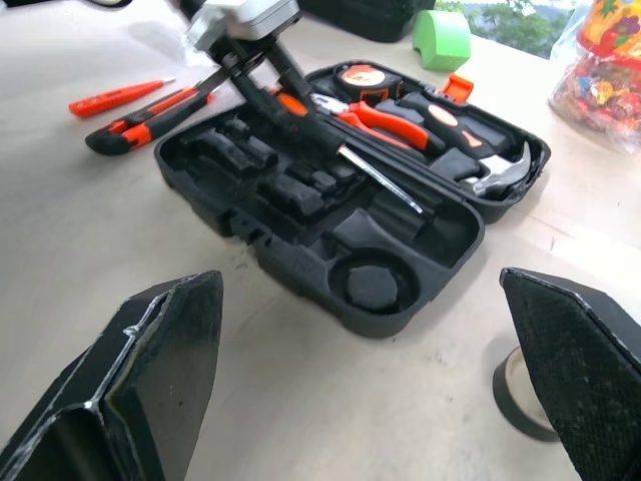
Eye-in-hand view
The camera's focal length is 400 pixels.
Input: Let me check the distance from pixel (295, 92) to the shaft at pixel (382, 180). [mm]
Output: about 103 mm
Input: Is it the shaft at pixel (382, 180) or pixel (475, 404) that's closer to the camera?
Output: pixel (475, 404)
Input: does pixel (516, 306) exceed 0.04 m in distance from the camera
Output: yes
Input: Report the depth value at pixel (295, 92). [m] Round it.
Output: about 0.33 m
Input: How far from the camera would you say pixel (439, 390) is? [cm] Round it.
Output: about 24 cm
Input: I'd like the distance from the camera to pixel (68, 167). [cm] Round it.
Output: about 34 cm
